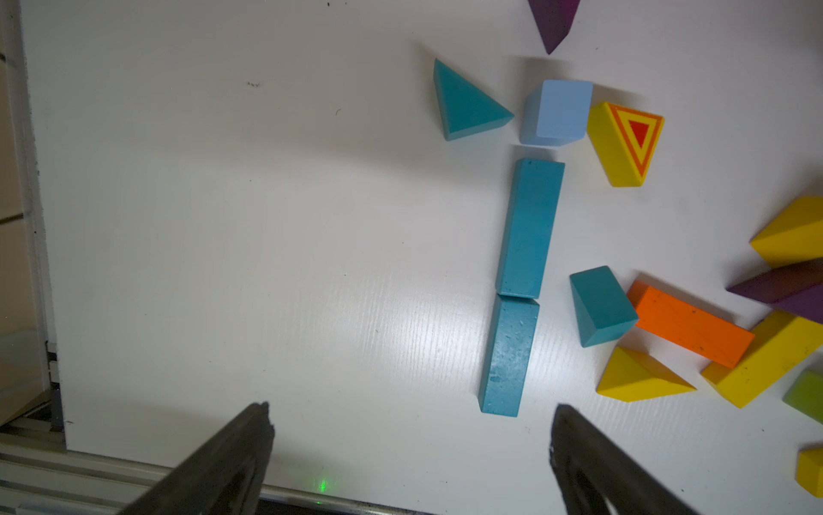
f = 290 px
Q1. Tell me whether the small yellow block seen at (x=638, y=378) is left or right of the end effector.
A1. right

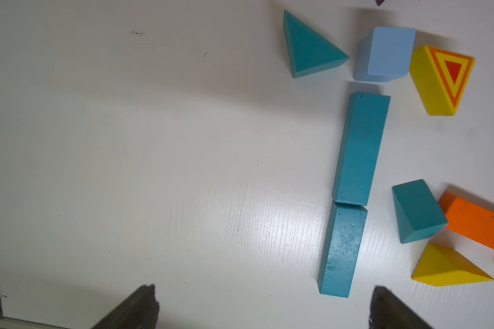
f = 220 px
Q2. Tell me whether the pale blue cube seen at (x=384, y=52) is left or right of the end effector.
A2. right

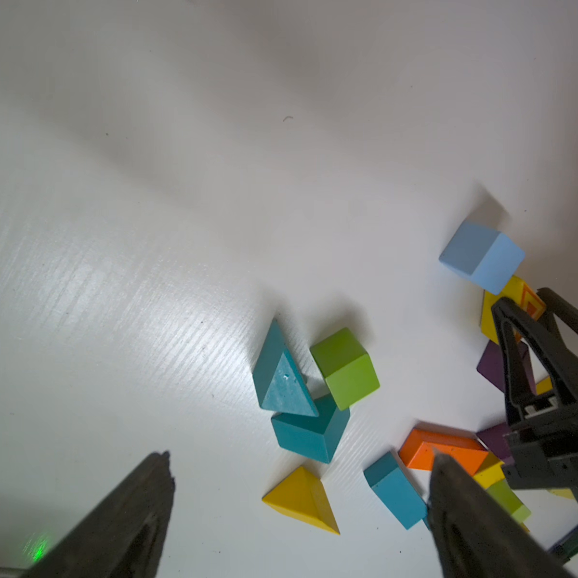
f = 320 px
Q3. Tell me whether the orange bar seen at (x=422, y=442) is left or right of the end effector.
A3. right

